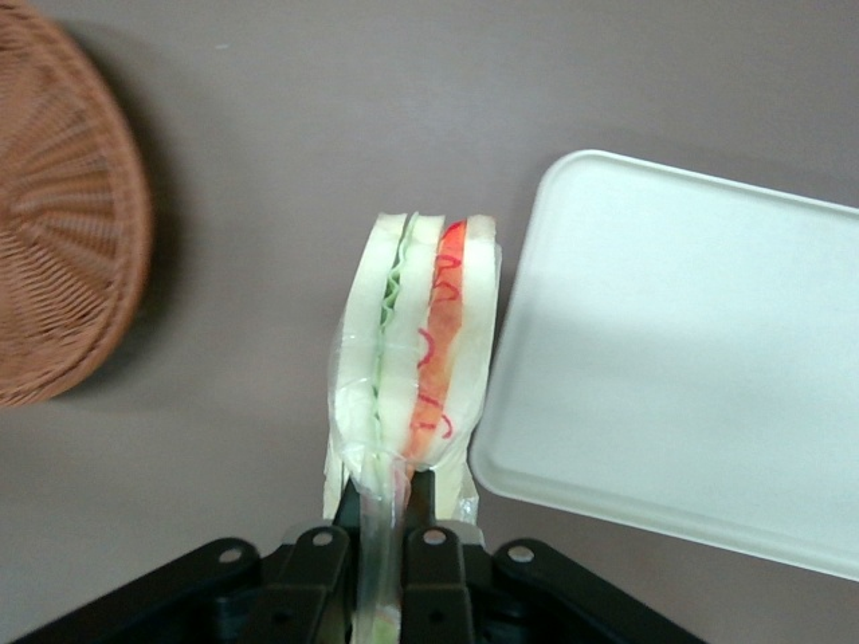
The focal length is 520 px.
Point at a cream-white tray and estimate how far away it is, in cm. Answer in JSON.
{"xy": [698, 349], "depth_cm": 38.0}
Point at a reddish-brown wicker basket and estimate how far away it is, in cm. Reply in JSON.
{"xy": [59, 228], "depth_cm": 38.9}
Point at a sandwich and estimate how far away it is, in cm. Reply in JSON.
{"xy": [418, 356], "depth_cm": 18.7}
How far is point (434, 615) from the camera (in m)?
0.085
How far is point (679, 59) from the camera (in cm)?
34.0
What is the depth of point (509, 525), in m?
0.427
